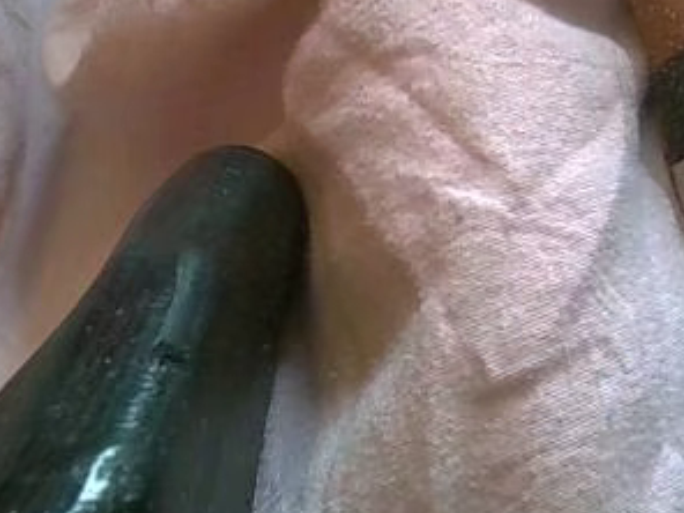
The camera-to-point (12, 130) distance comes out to 13 centimeters.
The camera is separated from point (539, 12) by 9 centimeters.
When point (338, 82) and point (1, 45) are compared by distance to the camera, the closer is point (338, 82).
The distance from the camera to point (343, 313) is 9 centimeters.
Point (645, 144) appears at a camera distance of 9 centimeters.
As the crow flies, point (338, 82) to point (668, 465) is 5 centimeters.
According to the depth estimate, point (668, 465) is 7 centimeters from the camera.
